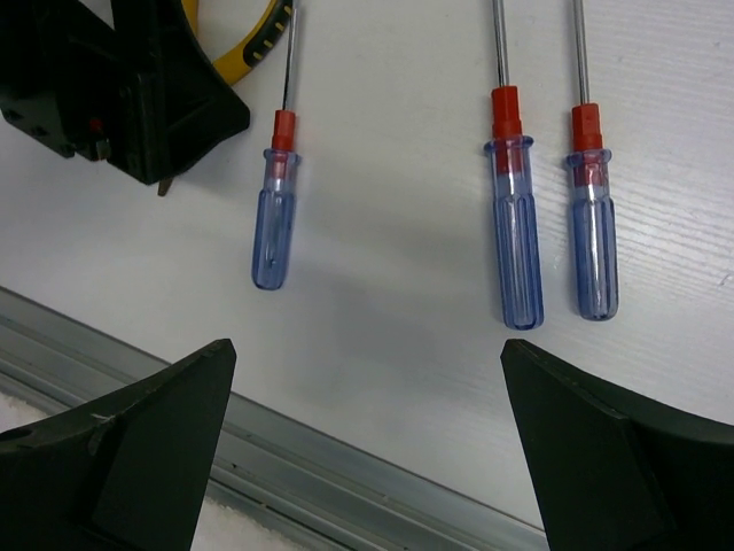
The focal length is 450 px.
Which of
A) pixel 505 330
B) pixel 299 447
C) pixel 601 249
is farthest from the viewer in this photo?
pixel 299 447

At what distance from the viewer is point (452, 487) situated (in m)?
0.260

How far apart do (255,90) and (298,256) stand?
0.335ft

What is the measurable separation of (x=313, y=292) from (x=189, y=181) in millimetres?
109

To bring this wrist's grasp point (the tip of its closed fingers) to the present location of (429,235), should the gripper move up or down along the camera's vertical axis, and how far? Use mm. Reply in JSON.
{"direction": "up", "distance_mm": 47}

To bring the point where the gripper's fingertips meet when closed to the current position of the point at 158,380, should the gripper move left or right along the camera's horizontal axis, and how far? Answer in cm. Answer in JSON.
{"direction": "left", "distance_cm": 4.9}

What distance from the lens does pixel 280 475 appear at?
0.966ft

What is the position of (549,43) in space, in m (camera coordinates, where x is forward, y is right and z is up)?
(0.220, 0.087, 0.116)

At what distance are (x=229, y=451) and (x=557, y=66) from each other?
302 millimetres

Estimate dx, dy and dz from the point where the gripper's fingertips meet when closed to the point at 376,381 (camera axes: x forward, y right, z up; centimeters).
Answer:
(11.7, 0.4, -3.7)

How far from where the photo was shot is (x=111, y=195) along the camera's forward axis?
30.6cm

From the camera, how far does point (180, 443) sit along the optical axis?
109mm

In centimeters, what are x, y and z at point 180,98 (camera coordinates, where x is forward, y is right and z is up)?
(20.8, -8.9, 8.4)

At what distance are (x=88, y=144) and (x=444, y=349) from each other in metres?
0.198

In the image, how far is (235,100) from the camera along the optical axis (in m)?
0.242

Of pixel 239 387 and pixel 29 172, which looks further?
pixel 29 172

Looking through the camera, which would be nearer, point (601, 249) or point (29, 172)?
point (601, 249)

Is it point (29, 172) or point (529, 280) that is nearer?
point (529, 280)

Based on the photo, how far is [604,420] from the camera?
0.084 m

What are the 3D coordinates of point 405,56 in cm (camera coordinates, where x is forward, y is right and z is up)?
(24.0, 1.8, 11.9)

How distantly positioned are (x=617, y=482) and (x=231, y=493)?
28.9 cm

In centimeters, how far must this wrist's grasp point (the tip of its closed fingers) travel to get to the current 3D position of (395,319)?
11.0

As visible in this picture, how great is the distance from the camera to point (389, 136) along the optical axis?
247mm

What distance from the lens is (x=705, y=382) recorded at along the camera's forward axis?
21.6cm

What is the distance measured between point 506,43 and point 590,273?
0.401 ft

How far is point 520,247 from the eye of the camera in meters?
0.219

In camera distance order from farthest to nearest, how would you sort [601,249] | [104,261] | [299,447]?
[104,261], [299,447], [601,249]
